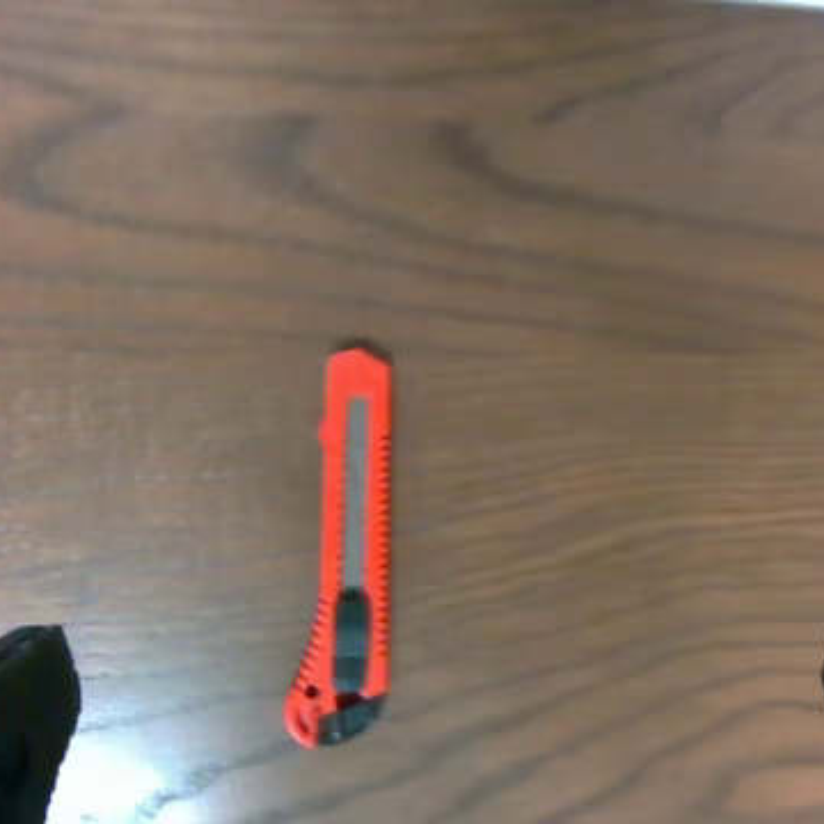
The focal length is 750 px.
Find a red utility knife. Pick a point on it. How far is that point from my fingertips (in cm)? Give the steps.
Where the fingertips would meet: at (419, 681), depth: about 9.5 cm
Red utility knife: at (339, 690), depth: about 27.7 cm
Ahead = object depth - fingertip depth = 27.7 - 9.5 = 18.2 cm
Right of the fingertips: about -3.0 cm
Down from the fingertips: about 7.0 cm
Total distance = sqrt(ahead^2 + right^2 + down^2) = sqrt(18.2^2 + (-3.0)^2 + 7.0^2) = 19.7 cm
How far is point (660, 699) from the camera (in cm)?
30.5
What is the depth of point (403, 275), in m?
0.301
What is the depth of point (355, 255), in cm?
29.9
